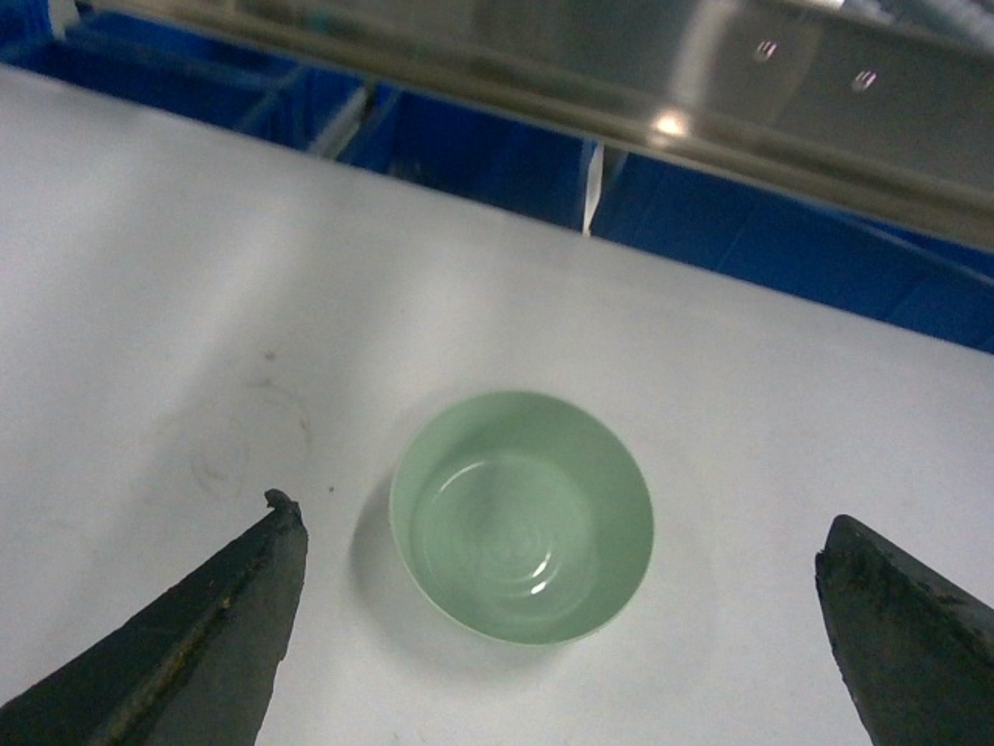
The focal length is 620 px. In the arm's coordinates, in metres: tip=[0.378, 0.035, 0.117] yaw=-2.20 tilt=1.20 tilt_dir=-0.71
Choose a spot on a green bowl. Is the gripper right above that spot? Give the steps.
Green bowl: pixel (521, 515)
Going straight down, the gripper lands at: (447, 732)
Offset right in the picture ≈ 0.031 m
Offset up in the picture ≈ 0.099 m
Picture right, in the arm's axes = (cos(yaw), sin(yaw)) = (cos(-2.20), sin(-2.20)) = (-0.589, -0.808)
Picture up, in the arm's axes = (-sin(yaw), cos(yaw)) = (0.808, -0.589)
Move = offset right × picture right + offset up × picture up = 0.031 × (-0.589, -0.808) + 0.099 × (0.808, -0.589) = (0.062, -0.083) m
Target = tip + move = (0.378, 0.035) + (0.062, -0.083) = (0.440, -0.048) m
Length of the move = √(0.062² + (-0.083)²) = 0.104 m
Lined up (within 0.02 m)? 0.104 ≥ 0.02, so no
